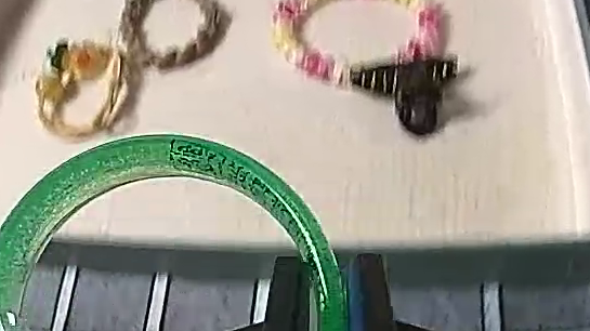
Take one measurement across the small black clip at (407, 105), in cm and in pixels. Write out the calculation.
Physical span ~ 2.7 cm
Edges: (403, 62), (411, 133)
Span in the image = sqrt((411 - 403)**2 + (133 - 62)**2) = 71 px
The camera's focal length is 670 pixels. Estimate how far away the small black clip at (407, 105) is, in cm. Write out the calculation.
Depth = focal length * physical span / span in the image = 670 * 2.7 / 71 = 25.5 cm
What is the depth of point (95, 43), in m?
0.315
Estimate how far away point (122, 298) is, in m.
0.233
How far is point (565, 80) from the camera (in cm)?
25.6
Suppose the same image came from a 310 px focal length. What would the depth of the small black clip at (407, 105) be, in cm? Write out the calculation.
Depth = focal length * physical span / span in the image = 310 * 2.7 / 71 = 11.8 cm
